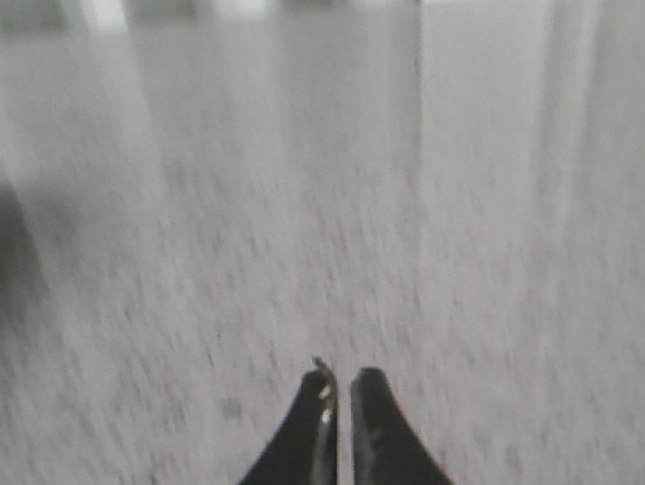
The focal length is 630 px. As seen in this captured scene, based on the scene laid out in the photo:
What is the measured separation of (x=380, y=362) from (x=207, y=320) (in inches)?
2.65

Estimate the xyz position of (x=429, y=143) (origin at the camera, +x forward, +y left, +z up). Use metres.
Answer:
(0.353, -0.060, 0.055)

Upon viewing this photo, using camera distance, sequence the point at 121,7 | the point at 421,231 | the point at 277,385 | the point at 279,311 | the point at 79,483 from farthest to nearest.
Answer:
the point at 121,7, the point at 421,231, the point at 279,311, the point at 277,385, the point at 79,483

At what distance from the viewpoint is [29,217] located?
0.314m

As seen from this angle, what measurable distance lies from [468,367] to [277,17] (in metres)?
0.487

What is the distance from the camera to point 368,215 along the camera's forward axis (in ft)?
0.953

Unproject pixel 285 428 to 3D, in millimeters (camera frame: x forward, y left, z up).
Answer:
(91, 5, -27)

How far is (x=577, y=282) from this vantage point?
9.39 inches

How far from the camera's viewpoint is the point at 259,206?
305 millimetres

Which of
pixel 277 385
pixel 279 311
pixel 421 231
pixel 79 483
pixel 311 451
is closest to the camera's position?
pixel 311 451

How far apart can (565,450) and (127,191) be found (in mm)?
243

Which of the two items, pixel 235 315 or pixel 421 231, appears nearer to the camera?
pixel 235 315

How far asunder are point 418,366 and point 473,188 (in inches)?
4.90

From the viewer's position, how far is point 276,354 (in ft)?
0.714

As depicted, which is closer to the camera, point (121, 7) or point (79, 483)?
point (79, 483)

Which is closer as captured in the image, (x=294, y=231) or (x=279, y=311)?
(x=279, y=311)

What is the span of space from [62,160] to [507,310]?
267 millimetres

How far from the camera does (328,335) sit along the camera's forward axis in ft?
0.735

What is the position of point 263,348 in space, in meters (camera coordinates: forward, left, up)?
(0.221, 0.020, -0.037)

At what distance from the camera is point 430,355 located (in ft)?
0.693

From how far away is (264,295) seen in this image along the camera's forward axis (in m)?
0.246

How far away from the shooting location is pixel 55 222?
0.308m
